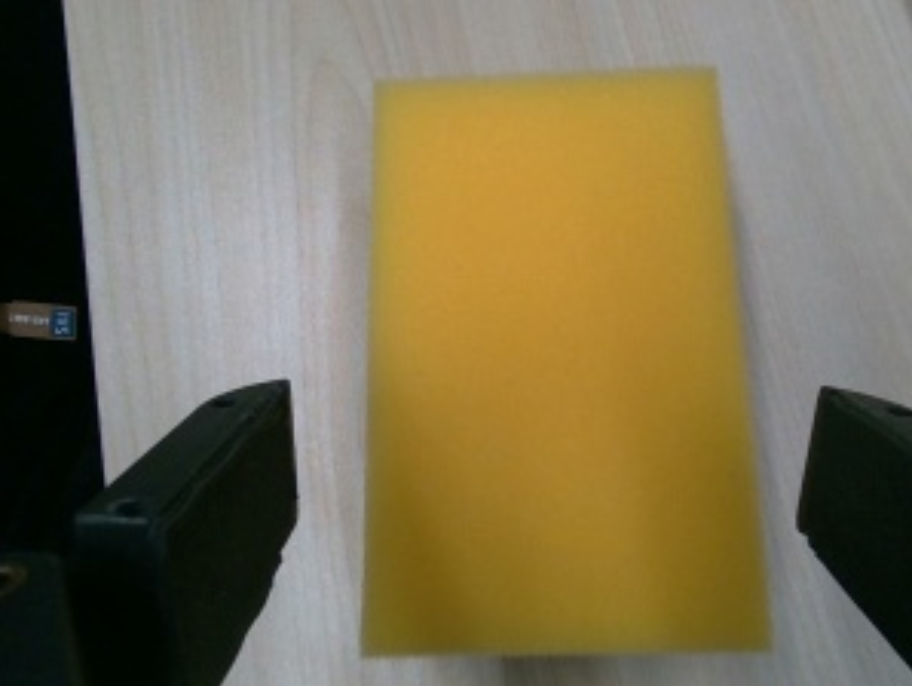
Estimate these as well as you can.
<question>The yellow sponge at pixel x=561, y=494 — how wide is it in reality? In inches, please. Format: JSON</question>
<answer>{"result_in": 2.6}</answer>
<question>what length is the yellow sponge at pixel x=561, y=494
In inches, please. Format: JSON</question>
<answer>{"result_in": 4.2}</answer>
